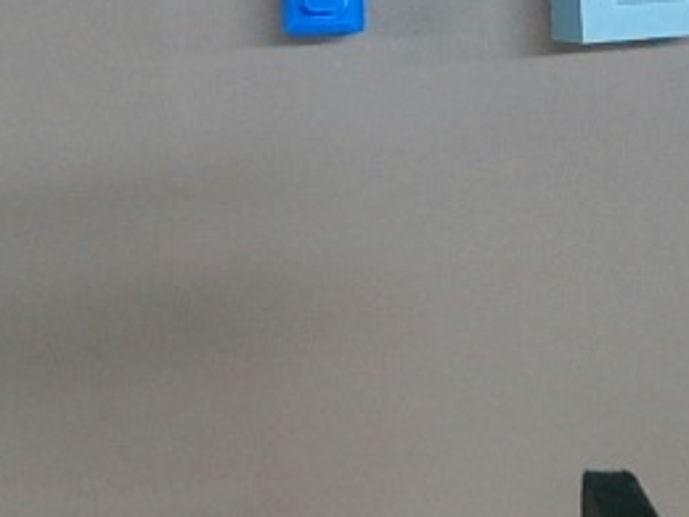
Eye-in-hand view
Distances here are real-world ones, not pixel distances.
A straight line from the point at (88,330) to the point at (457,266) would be 9.6 inches long.
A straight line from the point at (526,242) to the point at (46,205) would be 12.2 inches long.
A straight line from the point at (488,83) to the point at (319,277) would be 6.5 inches long.
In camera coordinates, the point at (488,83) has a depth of 25.5 inches.
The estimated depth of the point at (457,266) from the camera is 26.5 inches.
